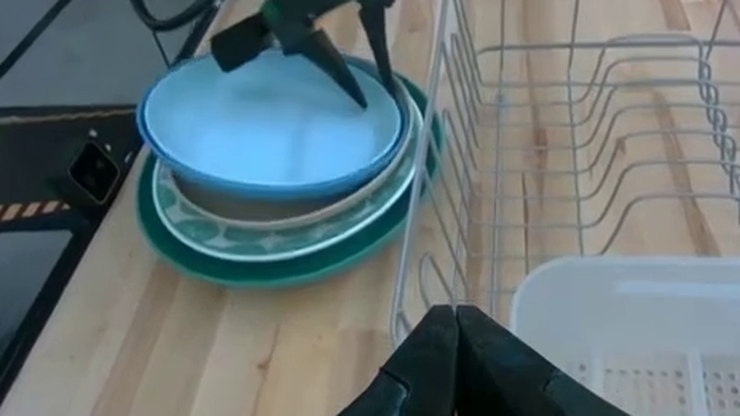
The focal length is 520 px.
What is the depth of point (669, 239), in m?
0.378
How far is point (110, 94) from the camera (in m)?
2.097
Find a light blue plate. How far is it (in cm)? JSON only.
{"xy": [257, 129], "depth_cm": 41.7}
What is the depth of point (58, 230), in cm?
76.0
